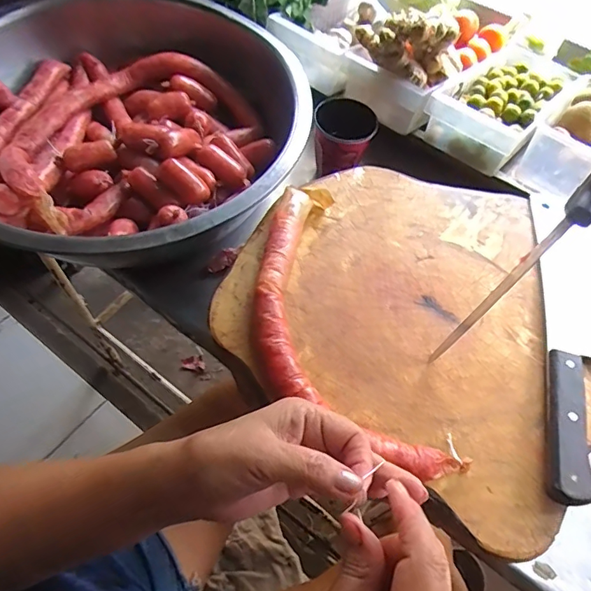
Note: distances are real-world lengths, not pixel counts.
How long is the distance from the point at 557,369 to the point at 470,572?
30.41 inches

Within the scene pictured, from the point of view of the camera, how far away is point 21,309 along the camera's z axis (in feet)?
4.390

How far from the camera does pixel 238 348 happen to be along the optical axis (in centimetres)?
43.4

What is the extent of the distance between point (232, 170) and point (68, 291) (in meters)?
0.549

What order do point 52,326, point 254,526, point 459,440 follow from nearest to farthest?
1. point 459,440
2. point 254,526
3. point 52,326

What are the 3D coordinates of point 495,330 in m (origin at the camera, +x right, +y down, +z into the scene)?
(0.199, 0.037, 0.465)

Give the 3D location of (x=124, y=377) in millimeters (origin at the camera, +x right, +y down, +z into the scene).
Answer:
(-473, 230, 1251)

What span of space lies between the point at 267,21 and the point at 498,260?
480mm

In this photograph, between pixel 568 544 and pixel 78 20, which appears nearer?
pixel 568 544

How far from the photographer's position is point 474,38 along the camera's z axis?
75.1 centimetres

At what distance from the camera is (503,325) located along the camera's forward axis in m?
0.471

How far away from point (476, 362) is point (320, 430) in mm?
226

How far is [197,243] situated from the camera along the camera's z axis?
1.874 ft

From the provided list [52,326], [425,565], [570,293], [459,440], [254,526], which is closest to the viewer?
[425,565]

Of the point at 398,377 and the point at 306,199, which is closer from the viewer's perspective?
the point at 398,377

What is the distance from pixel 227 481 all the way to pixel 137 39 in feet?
2.425

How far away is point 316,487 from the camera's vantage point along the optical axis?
0.255 meters

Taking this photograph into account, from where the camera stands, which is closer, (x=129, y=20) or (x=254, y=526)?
(x=129, y=20)

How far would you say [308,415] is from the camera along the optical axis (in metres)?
0.286

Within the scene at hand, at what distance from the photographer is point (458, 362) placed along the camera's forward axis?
443mm

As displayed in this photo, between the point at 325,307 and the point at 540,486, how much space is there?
24.5cm

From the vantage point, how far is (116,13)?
69.3 cm

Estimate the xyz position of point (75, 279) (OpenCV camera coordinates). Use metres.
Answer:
(-0.671, -0.046, 1.397)
